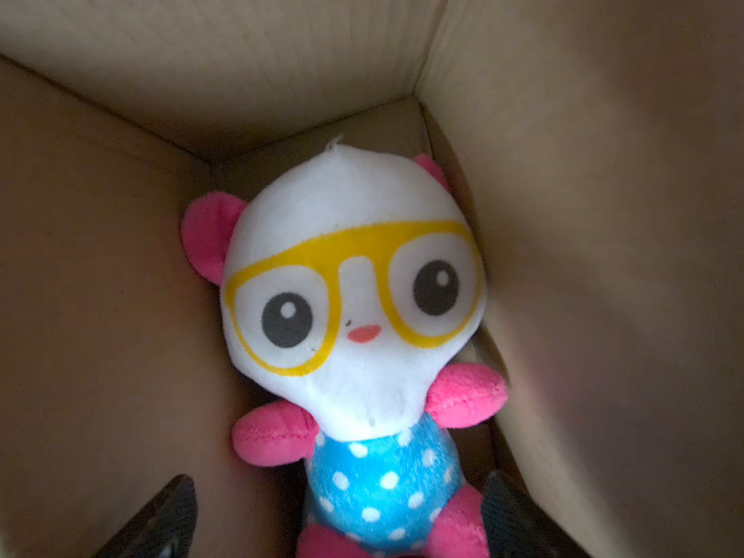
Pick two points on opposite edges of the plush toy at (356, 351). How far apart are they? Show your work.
Physical size ≈ 15.8 cm
Edge pixels: (309, 160), (406, 554)
Size in pixels = sqrt((406 - 309)^2 + (554 - 160)^2) = 406 px
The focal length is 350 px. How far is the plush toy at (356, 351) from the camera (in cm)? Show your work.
Depth = focal length * physical size / size in pixels = 350 * 15.8 / 406 = 13.6 cm
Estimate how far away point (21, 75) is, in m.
0.094
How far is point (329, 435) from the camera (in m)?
0.144
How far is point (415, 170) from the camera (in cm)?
13.7
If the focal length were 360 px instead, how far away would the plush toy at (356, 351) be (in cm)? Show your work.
Depth = focal length * physical size / size in pixels = 360 * 15.8 / 406 = 14.0 cm
